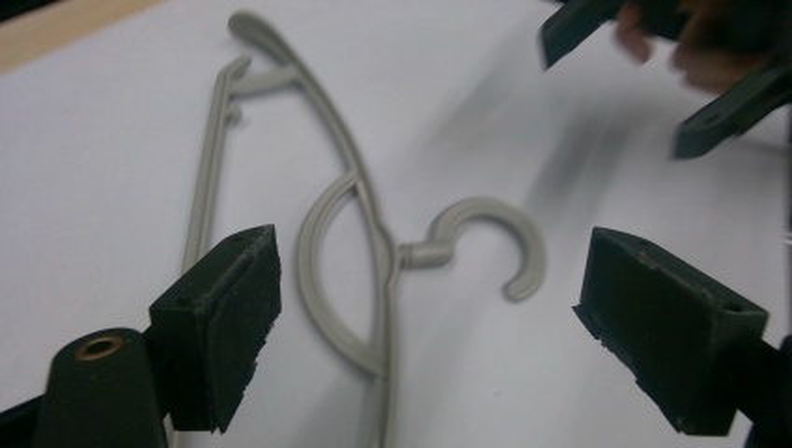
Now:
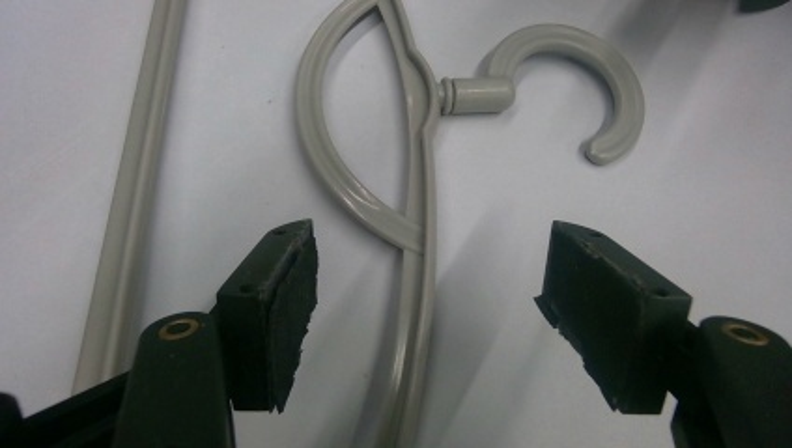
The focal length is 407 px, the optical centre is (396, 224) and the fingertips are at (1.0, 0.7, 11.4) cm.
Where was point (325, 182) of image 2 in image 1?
[315, 320]
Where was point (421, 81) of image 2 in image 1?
[386, 244]
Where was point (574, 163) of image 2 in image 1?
[497, 301]
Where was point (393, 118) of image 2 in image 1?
[366, 275]
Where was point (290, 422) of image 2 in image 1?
out of view
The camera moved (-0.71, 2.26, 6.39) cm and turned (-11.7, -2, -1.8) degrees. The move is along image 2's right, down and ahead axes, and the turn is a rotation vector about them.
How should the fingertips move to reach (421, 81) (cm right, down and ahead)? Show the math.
Match in image 1: (386, 244)
Lens distortion: small
Corrected for the turn = (386, 244) rotated by (11.7, 2, 1.8) degrees = (401, 160)
Parallax in y = 160 − 81 = 79 px
Pixels from centre = 160 − 224 = -64 px
Depth = (focal length × move down − pixels from centre × move ahead) ÷ parallax = (407 × 2.26 − (-64) × 6.39) ÷ 79 = (919.82 − (-408.96)) ÷ 79 = 1328.78 ÷ 79 = 16.8 cm
Right of the camera = (x − centre x) × depth ÷ focal length = (421 − 396) × 16.8 ÷ 407 = 1.0 cm
Down from the camera = (y − centre y) × depth ÷ focal length = (81 − 224) × 16.8 ÷ 407 = -5.9 cm
Offset = (right, down, depth) − fingertips = (1.0, -5.9, 16.8) − (1.0, 0.7, 11.4) = (0.0, -6.6, 5.4) cm
Is that point where the fingertips would close? no
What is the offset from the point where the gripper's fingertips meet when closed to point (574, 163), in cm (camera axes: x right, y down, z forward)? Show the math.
Match in image 1: (497, 301)
Lens distortion: small
Corrected for the turn = (497, 301) rotated by (11.7, 2, 1.8) degrees = (509, 221)
Parallax in x = 509 − 574 = -65 px
Pixels from centre = 509 − 396 = 113 px
Depth = (focal length × move right − pixels from centre × move ahead) ÷ parallax = (407 × (-0.71) − 113 × 6.39) ÷ (-65) = (-288.97 − 722.07) ÷ (-65) = -1011.04 ÷ (-65) = 15.6 cm
Right of the camera = (x − centre x) × depth ÷ focal length = (574 − 396) × 15.6 ÷ 407 = 6.8 cm
Down from the camera = (y − centre y) × depth ÷ focal length = (163 − 224) × 15.6 ÷ 407 = -2.3 cm
Offset = (right, down, depth) − fingertips = (6.8, -2.3, 15.6) − (1.0, 0.7, 11.4) = (5.8, -3.0, 4.2) cm
Is that point where the fingertips would close? no
